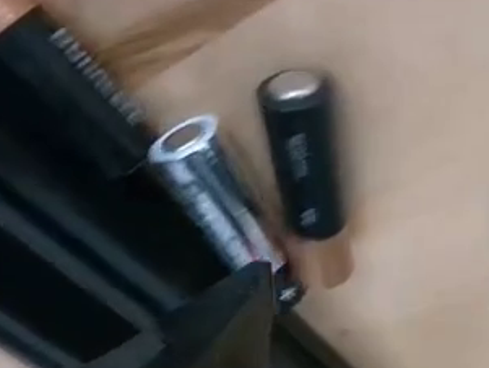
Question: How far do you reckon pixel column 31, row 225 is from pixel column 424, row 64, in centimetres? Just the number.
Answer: 8.3

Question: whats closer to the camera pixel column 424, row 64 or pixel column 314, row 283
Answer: pixel column 424, row 64

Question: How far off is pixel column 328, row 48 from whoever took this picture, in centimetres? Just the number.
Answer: 9.2

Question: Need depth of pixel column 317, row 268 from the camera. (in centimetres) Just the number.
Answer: 11.4

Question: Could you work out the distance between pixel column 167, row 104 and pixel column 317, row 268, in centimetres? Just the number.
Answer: 4.6

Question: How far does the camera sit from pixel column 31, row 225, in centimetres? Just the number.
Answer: 11.5

